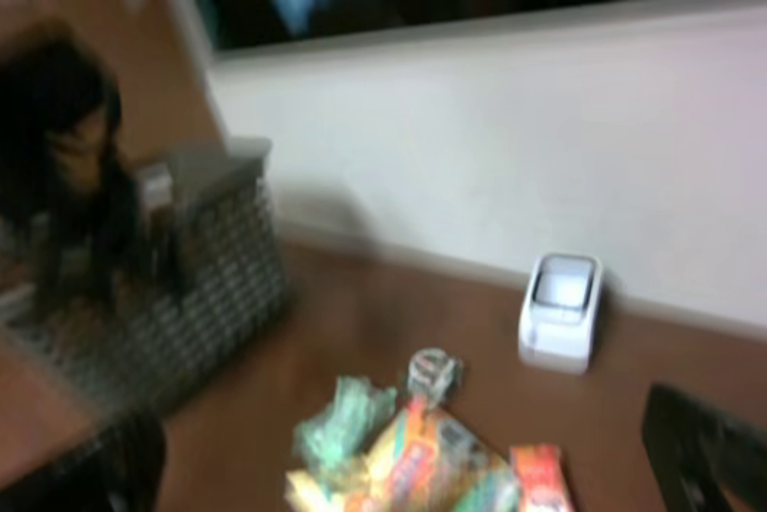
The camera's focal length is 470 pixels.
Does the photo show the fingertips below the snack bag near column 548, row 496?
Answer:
No.
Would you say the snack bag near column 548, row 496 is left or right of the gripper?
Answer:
Right.
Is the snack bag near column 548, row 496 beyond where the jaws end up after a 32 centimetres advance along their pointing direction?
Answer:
No.
